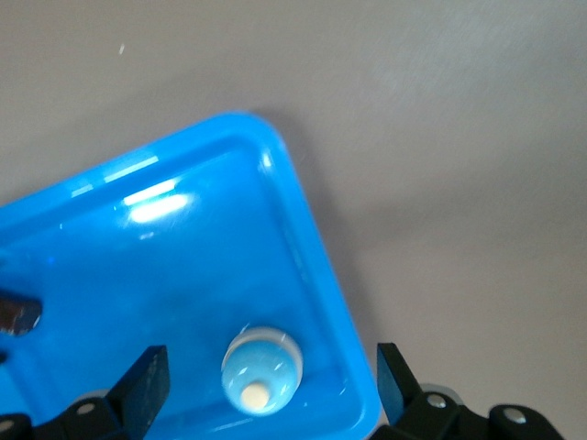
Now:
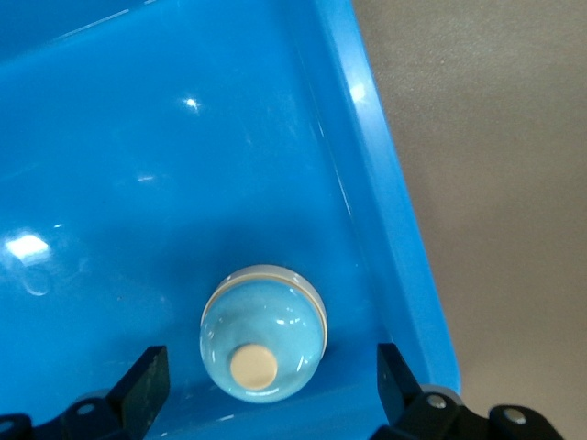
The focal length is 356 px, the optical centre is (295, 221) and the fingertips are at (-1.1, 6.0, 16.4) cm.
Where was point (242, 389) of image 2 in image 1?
[248, 408]
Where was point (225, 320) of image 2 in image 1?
[239, 366]
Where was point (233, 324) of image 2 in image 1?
[244, 369]
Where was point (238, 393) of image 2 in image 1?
[246, 411]
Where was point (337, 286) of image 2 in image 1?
[307, 339]
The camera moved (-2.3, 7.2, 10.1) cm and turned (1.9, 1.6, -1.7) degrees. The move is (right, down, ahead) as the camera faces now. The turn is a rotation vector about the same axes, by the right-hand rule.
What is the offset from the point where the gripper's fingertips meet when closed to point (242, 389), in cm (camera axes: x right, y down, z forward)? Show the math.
Same point in image 1: (248, 408)
Lens distortion: small, but the shift is too small to rely on once the turn is undone
Depth ≈ 15.3 cm
Right of the camera = (x − centre x) × depth / focal length = (242 − 295) × 15.3 / 356 = -2.3 cm
Down from the camera = (y − centre y) × depth / focal length = (389 − 221) × 15.3 / 356 = 7.2 cm
Offset = (right, down, depth) − fingertips = (-2.3, 7.2, 15.3) − (-1.1, 6.0, 16.4) = (-1.2, 1.2, -1.1) cm
Between the fingers? maybe
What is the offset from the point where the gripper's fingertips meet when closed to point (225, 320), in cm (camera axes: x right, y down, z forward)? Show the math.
Same point in image 1: (239, 366)
Lens distortion: small
Without the rotation = (239, 366) rotated by (-1.9, -1.6, 1.7) degrees = (223, 379)
Parallax in y = 379 − 320 = 59 px
Pixels from centre = 379 − 221 = 158 px
Depth = (focal length × move down − pixels from centre × move ahead) / parallax = (356 × 7.2 − 158 × 10.1) / 59 = (2563.2 − 1595.8) / 59 = 967.4 / 59 = 16.4 cm
Right of the camera = (x − centre x) × depth / focal length = (225 − 295) × 16.4 / 356 = -3.2 cm
Down from the camera = (y − centre y) × depth / focal length = (320 − 221) × 16.4 / 356 = 4.6 cm
Offset = (right, down, depth) − fingertips = (-3.2, 4.6, 16.4) − (-1.1, 6.0, 16.4) = (-2.1, -1.4, 0.0) cm
Between the fingers? maybe
